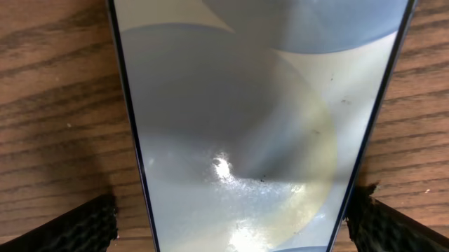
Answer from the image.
tell me up or down in the wrist image to point at the phone at pixel (256, 75)
Answer in a sentence. Seen from the hand camera, aiming at the phone at pixel (256, 75) calls for a shift up.
How far does the phone at pixel (256, 75) sit to either side of the jaws? Answer in a sentence. The left/right displacement of the phone at pixel (256, 75) relative to the tool tip is 0.4 in right.
